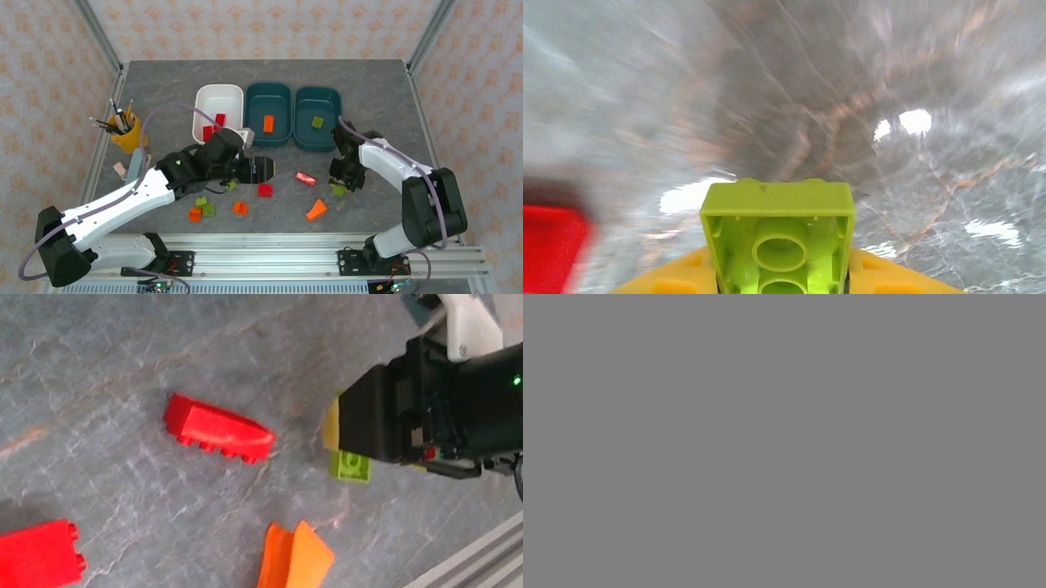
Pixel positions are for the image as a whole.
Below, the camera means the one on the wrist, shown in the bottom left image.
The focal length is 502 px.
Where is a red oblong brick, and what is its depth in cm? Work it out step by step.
Location: (218, 425)
Edge pixels: (164, 412), (271, 450)
Apparent size = √((271 - 164)² + (450 - 412)²) = 114 px
True size ≈ 7.1 cm
Depth = focal length × true size / apparent size = 502 × 7.1 / 114 = 31.3 cm
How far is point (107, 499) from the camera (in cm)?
29.0
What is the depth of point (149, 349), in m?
0.316
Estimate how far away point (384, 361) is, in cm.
44.3
